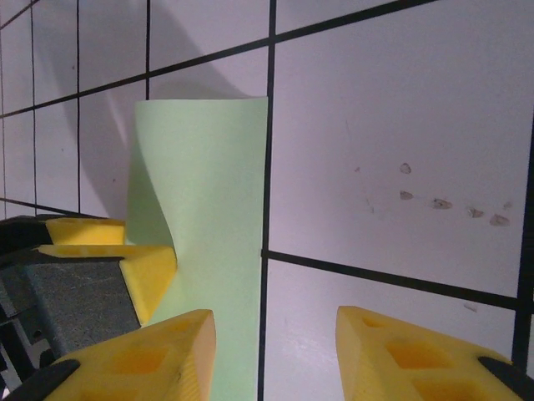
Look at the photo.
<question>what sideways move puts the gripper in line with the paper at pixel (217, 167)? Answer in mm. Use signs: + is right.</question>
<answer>-29</answer>
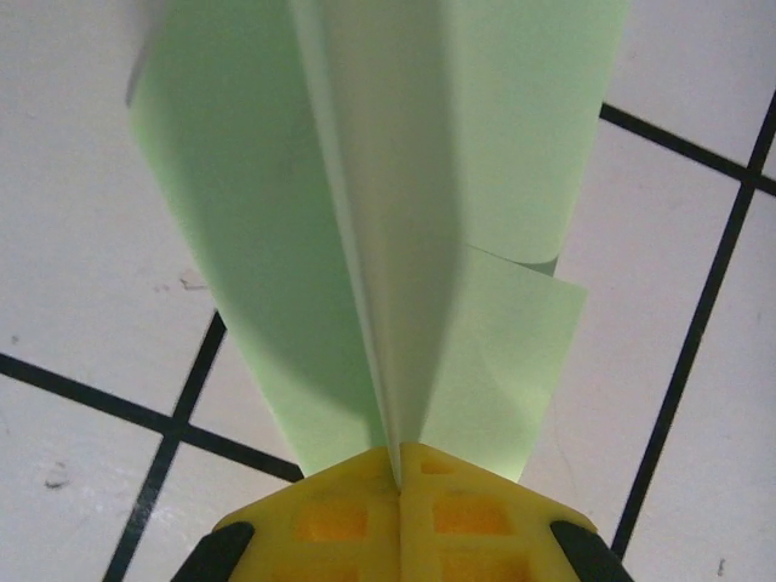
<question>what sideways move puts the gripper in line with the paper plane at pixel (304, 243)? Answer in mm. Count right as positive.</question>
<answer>-20</answer>
